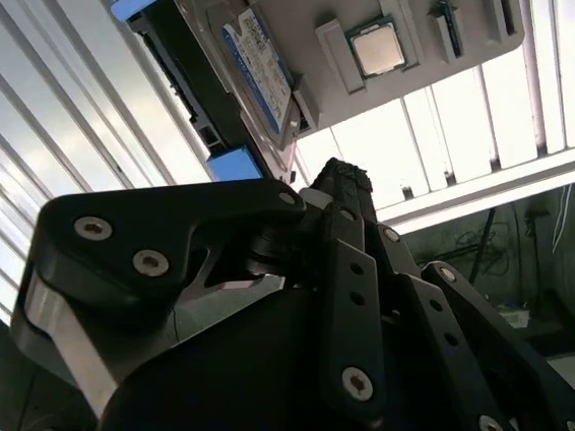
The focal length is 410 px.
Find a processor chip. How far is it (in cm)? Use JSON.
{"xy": [376, 47], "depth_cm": 28.9}
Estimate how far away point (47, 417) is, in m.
1.870
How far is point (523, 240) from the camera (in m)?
1.404
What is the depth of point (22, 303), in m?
0.079
